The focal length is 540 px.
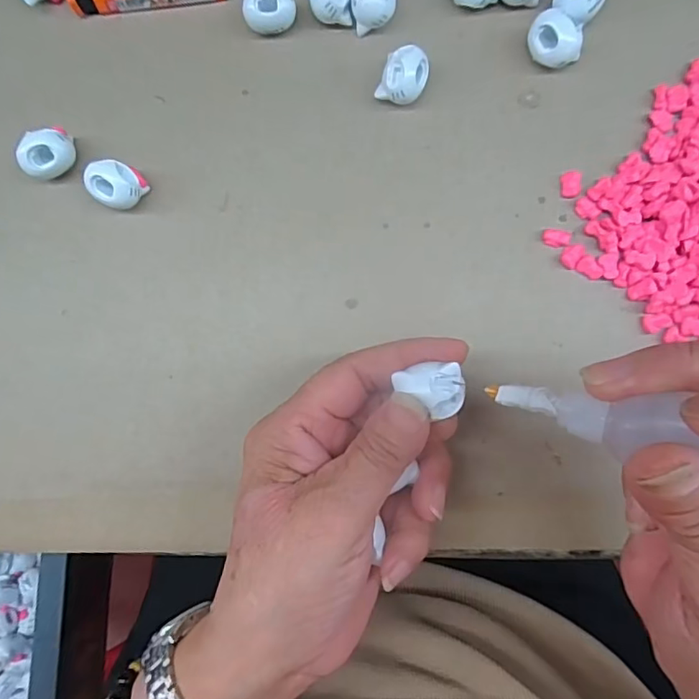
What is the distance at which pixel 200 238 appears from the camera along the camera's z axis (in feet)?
0.868

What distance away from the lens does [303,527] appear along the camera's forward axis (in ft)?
0.584

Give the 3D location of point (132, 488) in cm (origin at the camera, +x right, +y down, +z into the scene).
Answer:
(-10.4, 6.7, 25.4)

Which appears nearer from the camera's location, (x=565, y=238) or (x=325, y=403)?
(x=325, y=403)

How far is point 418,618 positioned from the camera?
290 millimetres

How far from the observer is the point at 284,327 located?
25.6 centimetres

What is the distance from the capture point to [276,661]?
0.586 feet

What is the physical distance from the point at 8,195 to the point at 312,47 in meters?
0.172

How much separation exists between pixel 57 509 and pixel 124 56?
0.765 ft

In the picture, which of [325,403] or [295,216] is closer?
[325,403]

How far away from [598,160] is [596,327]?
0.264 ft

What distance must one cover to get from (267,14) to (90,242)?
14.4 cm

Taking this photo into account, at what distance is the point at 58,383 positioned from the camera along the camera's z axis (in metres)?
0.254

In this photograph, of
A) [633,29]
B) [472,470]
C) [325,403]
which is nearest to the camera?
[325,403]

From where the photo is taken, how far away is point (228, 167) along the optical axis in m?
0.269

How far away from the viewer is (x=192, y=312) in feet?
0.854

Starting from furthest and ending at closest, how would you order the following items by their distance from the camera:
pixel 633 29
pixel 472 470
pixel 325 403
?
1. pixel 633 29
2. pixel 472 470
3. pixel 325 403

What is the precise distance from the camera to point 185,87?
10.84 inches

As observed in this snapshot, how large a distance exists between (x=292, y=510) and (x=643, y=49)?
0.912 feet

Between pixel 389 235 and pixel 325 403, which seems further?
pixel 389 235

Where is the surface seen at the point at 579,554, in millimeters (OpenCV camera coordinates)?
(106, 95, 251)

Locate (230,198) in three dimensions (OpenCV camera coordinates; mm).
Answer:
(-60, -75, 266)

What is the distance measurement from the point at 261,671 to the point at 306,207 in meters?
0.199
